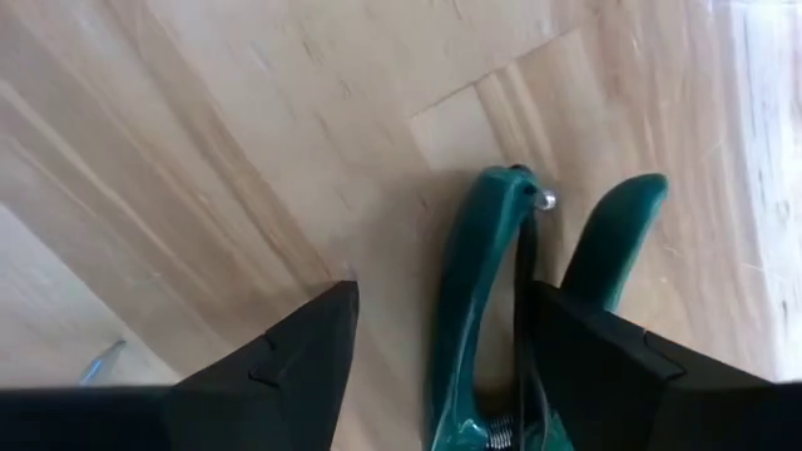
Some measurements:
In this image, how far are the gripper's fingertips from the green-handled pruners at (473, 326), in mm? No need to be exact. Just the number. 12
